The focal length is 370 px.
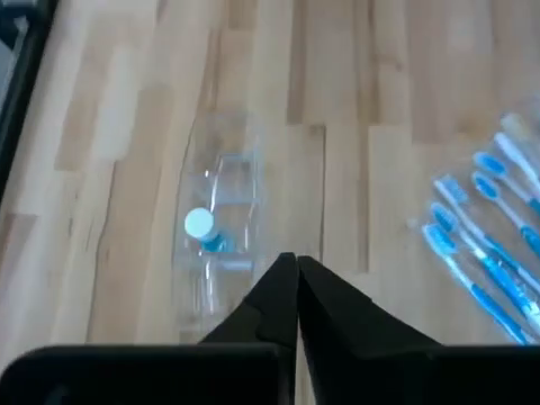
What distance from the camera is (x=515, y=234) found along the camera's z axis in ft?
1.104

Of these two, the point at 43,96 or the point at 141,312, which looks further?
the point at 43,96

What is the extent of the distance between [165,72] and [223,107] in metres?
0.089

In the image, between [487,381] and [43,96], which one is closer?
[487,381]

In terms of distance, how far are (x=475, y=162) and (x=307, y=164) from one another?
16.2 cm

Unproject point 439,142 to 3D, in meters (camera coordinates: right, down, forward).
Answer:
(0.173, -0.062, 0.374)

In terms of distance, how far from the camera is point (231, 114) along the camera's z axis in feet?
1.340

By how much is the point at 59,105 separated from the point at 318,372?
1.545ft

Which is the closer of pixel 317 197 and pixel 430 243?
pixel 430 243

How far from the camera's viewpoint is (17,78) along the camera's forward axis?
436 millimetres

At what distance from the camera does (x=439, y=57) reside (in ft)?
1.323

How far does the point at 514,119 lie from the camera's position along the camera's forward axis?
1.193 ft

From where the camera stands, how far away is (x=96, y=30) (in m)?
0.464

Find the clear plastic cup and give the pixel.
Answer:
(221,226)

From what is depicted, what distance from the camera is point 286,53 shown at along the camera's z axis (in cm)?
42.5

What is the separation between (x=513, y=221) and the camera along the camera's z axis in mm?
340

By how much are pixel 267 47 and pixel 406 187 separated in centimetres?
22.8

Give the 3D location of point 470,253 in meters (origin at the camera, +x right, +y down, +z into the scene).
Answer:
(0.183, 0.047, 0.334)
